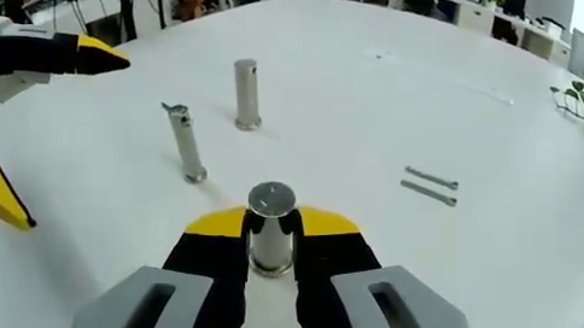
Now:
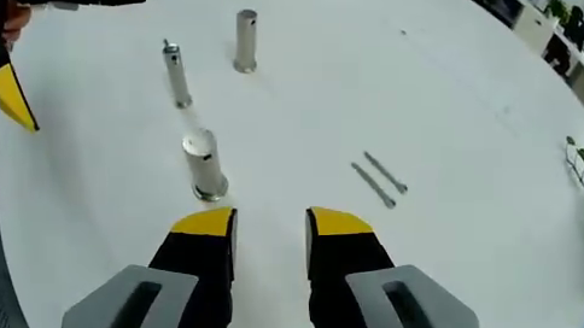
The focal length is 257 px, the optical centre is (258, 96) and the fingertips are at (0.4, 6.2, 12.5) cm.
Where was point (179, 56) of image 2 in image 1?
[188, 117]
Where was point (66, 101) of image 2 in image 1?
[53, 197]
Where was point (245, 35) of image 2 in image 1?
[247, 87]
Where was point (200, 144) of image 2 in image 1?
[277, 200]
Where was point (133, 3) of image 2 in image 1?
[115, 69]
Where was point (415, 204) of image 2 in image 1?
[471, 194]
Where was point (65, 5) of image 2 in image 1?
[35, 76]
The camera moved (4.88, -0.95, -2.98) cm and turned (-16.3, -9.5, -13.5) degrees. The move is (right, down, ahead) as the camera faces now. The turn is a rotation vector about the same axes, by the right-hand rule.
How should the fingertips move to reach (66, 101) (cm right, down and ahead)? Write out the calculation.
Match in image 1: (53, 197)
Lens distortion: too large to triangulate
Estimated depth ≈ 22.7 cm
Right of the camera ≈ -21.3 cm
Down from the camera ≈ 0.6 cm
From the fingertips = (right, down, depth) - fingertips = (-21.3, 0.6, 22.7) - (0.4, 6.2, 12.5) = (-21.7, -5.6, 10.2) cm
Between the fingers? no
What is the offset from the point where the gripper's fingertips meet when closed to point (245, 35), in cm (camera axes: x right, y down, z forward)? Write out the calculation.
Match in image 1: (247, 87)
Lens distortion: small
With the camera's turn undone = (247, 87) rotated by (16.3, 9.5, 13.5) degrees = (302, 14)
Parallax in x = 302 - 245 = 57 px
Pixels from centre = 302 - 258 = 44 px
Depth = (focal length * move right - pixels from centre * move ahead) / parallax = (257 * 4.88 - 44 * (-2.98)) / 57 = (1254.16 - (-131.12)) / 57 = 1385.28 / 57 = 24.3 cm
Right of the camera = (x - centre x) * depth / focal length = (245 - 258) * 24.3 / 257 = -1.2 cm
Down from the camera = (y - centre y) * depth / focal length = (35 - 96) * 24.3 / 257 = -5.8 cm
From the fingertips = (right, down, depth) - fingertips = (-1.2, -5.8, 24.3) - (0.4, 6.2, 12.5) = (-1.6, -12.0, 11.8) cm
Between the fingers? no
